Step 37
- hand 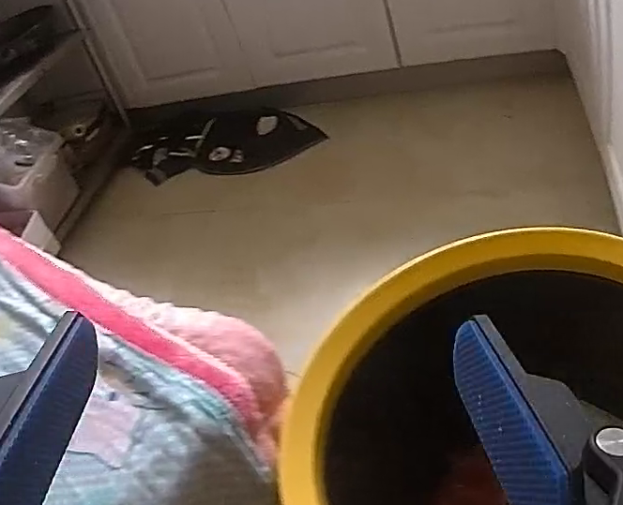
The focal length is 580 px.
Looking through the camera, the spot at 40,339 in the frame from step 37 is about 339 mm away.
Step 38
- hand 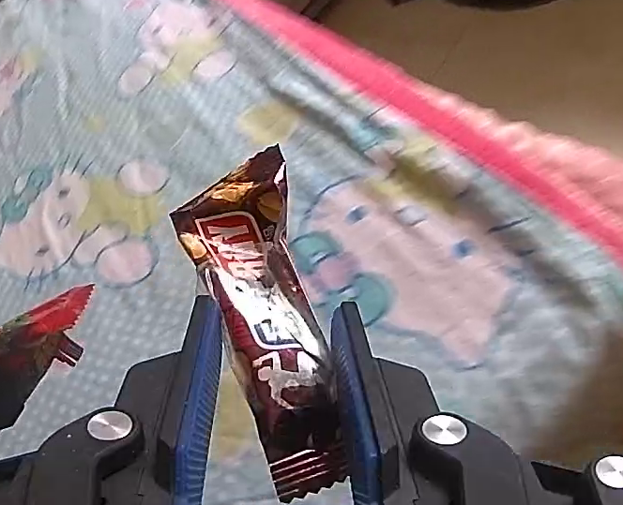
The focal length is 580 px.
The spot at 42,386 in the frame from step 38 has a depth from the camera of 232 mm.
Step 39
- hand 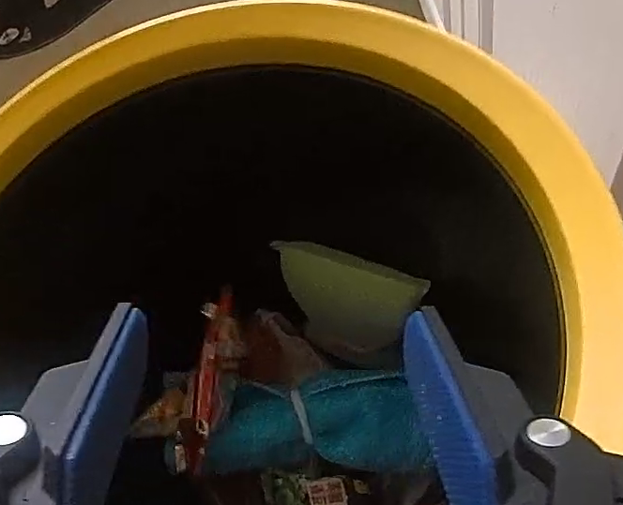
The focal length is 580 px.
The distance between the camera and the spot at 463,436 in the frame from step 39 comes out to 84 mm.
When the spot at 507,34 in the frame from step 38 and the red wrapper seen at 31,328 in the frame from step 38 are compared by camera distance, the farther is the spot at 507,34 in the frame from step 38.
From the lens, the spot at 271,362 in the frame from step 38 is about 117 mm away.
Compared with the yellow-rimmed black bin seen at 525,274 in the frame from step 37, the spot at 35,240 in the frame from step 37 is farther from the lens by 885 mm.
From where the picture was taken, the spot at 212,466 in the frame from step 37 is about 264 mm away.
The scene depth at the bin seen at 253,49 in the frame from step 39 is 228 mm.
